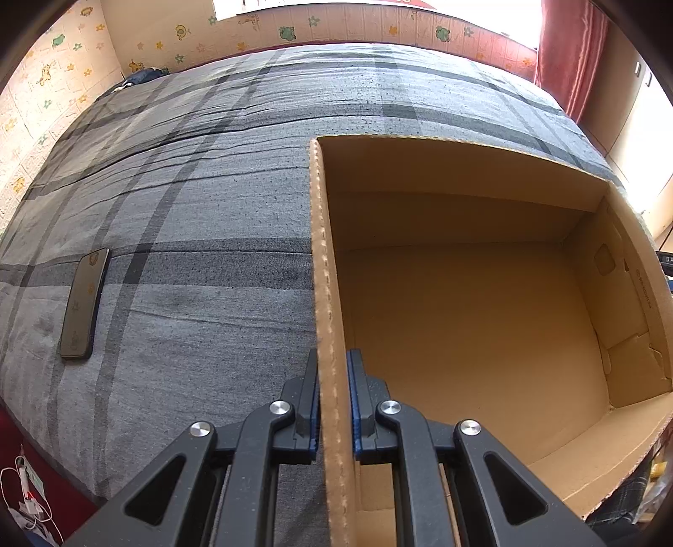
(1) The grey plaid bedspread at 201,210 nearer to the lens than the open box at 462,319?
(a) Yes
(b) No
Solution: b
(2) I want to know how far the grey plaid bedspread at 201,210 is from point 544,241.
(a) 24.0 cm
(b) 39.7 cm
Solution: b
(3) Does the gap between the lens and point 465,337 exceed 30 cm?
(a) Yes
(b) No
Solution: b
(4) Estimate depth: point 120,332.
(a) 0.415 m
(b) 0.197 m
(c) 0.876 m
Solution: b
